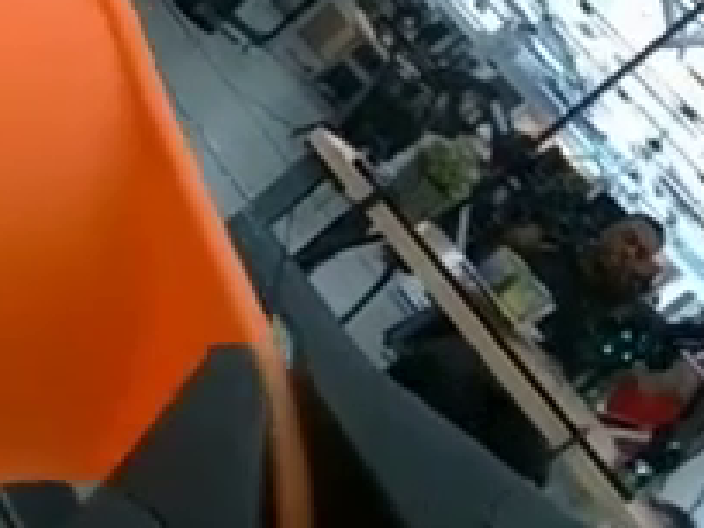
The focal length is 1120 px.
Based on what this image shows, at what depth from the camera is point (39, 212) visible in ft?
0.42

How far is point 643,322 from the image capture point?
9.618 ft

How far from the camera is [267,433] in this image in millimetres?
86

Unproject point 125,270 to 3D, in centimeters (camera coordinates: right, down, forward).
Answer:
(-2.7, 0.1, 13.2)

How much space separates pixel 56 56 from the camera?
13.4cm

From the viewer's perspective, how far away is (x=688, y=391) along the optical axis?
2.90 metres

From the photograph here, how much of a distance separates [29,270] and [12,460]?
28 mm

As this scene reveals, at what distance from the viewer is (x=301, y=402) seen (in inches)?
3.67

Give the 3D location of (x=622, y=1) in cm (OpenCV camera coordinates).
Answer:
(104.4, -104.3, 459.4)

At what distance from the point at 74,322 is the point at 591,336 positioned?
280.6cm

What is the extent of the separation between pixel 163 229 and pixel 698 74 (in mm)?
4086

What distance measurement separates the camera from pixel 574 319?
2.89 m

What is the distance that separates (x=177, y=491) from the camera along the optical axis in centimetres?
7.3

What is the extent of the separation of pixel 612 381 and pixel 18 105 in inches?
111.14

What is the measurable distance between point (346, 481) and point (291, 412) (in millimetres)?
14

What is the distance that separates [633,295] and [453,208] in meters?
0.54

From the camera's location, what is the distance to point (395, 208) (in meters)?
2.62

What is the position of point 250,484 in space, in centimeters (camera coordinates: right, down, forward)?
(-0.7, 1.5, 7.5)
